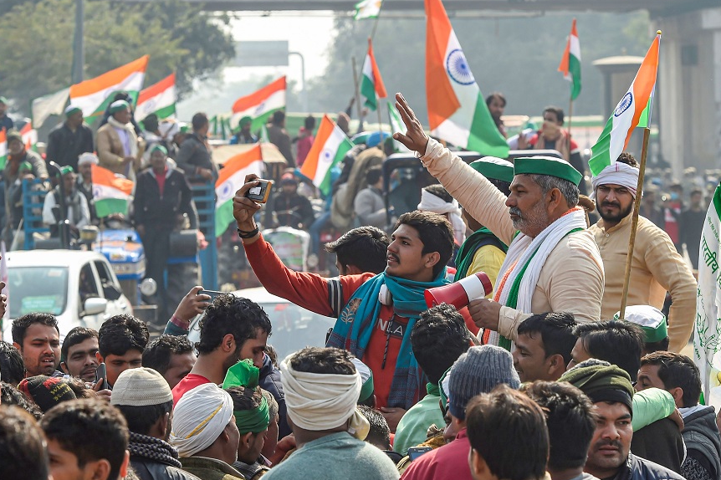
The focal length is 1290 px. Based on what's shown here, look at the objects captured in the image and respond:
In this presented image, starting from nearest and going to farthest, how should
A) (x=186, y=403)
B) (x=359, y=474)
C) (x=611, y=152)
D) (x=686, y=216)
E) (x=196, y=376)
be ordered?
(x=359, y=474), (x=186, y=403), (x=196, y=376), (x=611, y=152), (x=686, y=216)

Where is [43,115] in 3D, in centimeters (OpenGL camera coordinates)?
(-591, 231, -2397)

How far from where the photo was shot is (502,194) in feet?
21.2

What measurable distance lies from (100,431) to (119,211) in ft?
42.3

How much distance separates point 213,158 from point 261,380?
46.1 ft

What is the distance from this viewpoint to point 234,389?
186 inches

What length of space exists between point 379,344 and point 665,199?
19104 mm

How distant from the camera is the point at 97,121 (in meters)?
22.7

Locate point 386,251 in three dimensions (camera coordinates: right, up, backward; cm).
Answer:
(13, -6, -647)

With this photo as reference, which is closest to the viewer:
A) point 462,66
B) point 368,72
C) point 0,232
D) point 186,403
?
point 186,403

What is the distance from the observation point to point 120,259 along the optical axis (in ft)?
49.1

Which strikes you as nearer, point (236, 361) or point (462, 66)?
point (236, 361)

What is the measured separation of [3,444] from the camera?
7.97ft

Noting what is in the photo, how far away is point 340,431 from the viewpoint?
12.3 ft

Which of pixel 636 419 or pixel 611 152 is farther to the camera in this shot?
pixel 611 152

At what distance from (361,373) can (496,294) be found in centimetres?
95

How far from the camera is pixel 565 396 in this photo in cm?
348

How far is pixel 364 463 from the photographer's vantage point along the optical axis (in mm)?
3701

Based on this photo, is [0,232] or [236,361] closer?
[236,361]

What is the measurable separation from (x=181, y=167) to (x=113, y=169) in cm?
92

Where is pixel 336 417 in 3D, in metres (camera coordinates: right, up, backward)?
(-0.07, -0.51, -3.73)

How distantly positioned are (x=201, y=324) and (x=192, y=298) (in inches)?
19.3

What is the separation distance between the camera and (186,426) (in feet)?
14.1
